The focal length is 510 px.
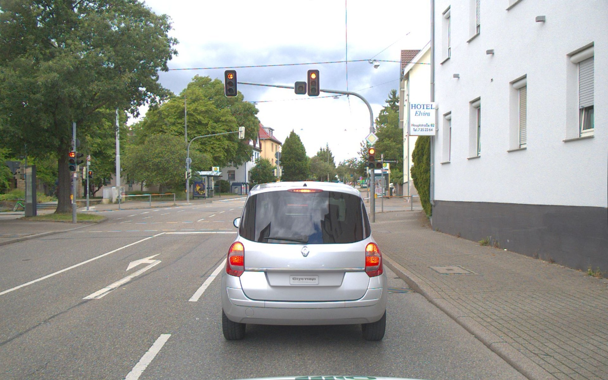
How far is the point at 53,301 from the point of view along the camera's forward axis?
695cm

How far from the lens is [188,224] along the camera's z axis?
70.8 feet

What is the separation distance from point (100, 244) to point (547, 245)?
1122cm

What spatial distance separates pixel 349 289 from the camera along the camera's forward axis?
15.3 feet

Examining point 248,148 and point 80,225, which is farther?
point 248,148

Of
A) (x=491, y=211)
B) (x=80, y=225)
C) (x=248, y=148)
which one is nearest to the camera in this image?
(x=491, y=211)

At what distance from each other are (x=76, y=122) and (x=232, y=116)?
40.5 metres

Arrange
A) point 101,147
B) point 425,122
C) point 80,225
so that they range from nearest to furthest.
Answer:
point 425,122
point 80,225
point 101,147

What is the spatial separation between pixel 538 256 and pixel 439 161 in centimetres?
655

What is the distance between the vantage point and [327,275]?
473cm

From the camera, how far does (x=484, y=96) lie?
12.5 m

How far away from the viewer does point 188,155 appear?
1821 inches

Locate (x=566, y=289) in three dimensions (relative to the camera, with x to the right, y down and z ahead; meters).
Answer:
(3.60, 1.37, 7.16)

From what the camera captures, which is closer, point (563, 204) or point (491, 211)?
point (563, 204)

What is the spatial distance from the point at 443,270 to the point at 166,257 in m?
6.00

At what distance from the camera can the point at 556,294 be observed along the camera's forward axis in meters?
6.89

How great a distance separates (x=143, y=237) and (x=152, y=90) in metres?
13.2

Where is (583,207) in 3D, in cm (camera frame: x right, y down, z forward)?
(454, 33, 848)

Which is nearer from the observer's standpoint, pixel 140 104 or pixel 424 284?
pixel 424 284

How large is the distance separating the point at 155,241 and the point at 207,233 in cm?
270

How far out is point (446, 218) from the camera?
51.2 ft

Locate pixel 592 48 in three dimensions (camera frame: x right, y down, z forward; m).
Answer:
(4.63, -2.16, 8.35)

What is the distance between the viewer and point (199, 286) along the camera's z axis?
783 cm
